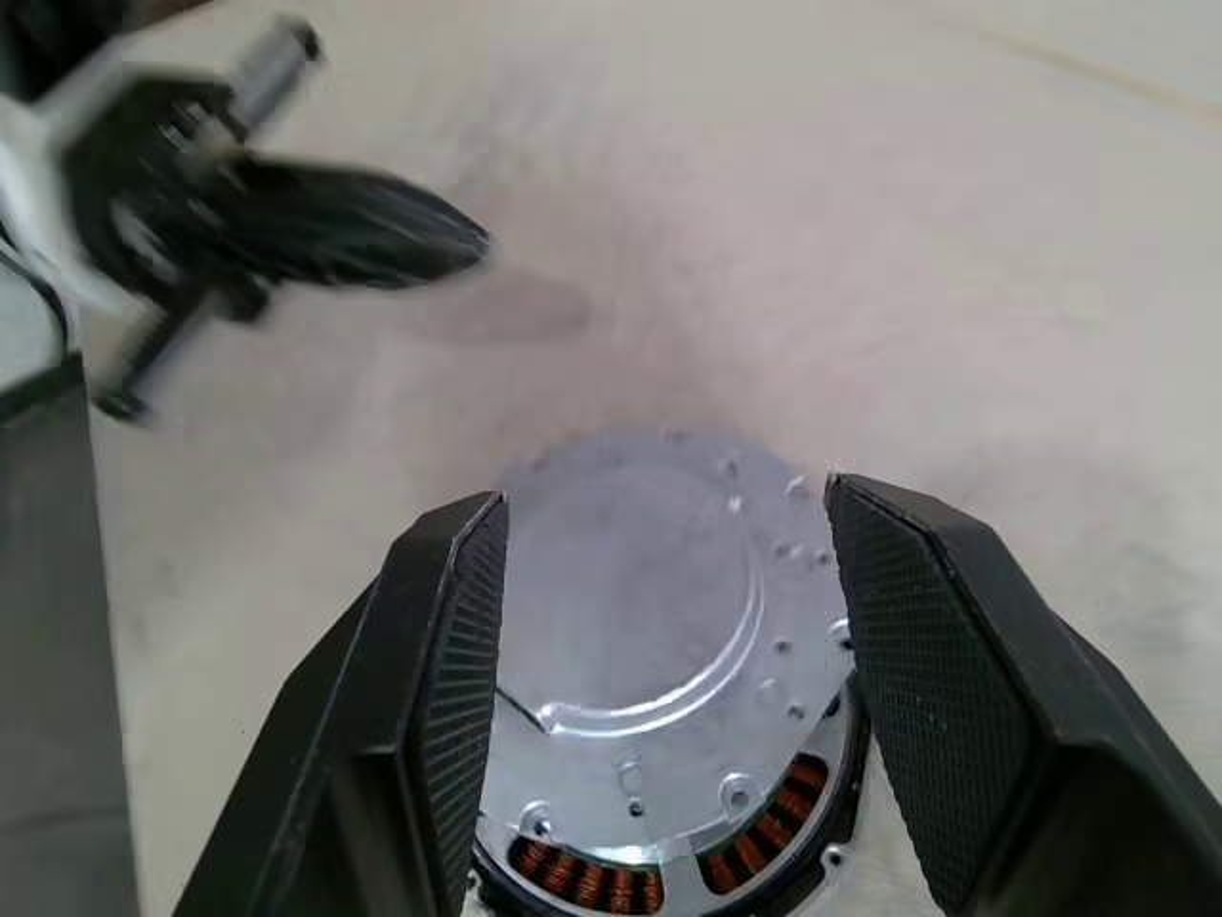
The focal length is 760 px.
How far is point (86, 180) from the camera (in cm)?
18.5
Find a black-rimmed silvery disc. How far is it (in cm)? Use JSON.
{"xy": [694, 696], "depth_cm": 14.5}
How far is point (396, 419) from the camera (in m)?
0.237
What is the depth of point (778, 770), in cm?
13.6
